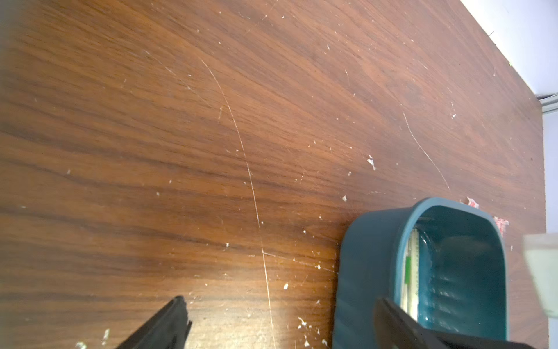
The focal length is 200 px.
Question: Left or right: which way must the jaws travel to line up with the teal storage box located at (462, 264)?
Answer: Right

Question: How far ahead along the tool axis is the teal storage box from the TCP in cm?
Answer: 8.4cm

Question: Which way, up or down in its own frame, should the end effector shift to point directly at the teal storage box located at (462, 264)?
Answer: Down

